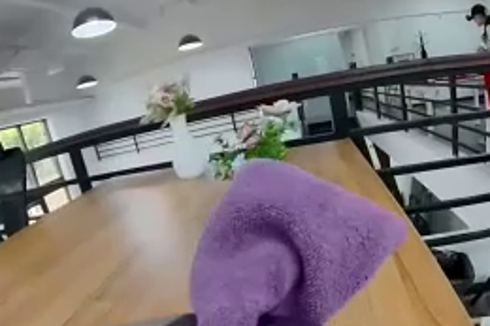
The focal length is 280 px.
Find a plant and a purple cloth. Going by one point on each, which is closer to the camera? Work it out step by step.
Plant: pixel (172, 98), depth ~ 78.7 cm
Purple cloth: pixel (289, 242), depth ~ 10.6 cm
Comparison: 10.6 < 78.7
Closer: purple cloth
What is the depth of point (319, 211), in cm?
10.7
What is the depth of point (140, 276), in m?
0.412
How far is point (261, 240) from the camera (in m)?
0.108
